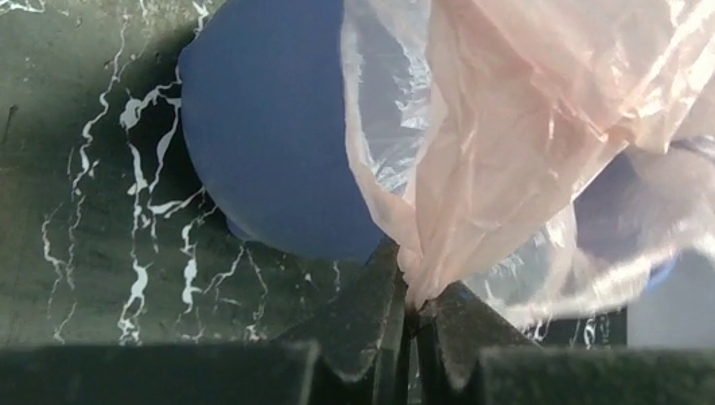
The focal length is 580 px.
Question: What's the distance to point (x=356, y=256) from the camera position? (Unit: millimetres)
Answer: around 367 mm

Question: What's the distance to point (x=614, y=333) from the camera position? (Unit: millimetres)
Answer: around 824 mm

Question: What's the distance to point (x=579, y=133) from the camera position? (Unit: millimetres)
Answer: around 101 mm

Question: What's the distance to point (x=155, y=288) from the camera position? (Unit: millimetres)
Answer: around 397 mm

